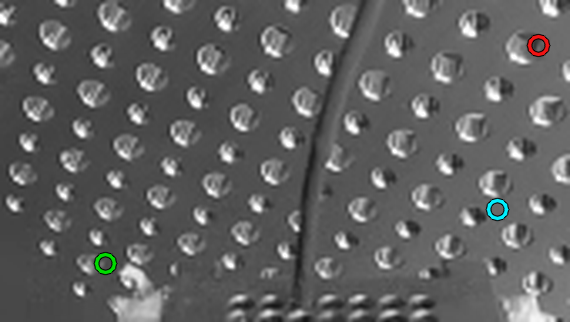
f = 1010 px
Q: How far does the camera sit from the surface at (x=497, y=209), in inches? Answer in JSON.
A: {"answer_in": 11}
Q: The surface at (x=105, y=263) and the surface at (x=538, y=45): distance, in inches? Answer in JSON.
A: {"answer_in": 6}
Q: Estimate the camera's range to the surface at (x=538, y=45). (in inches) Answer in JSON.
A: {"answer_in": 10}
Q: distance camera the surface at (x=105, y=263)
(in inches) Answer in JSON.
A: {"answer_in": 13}
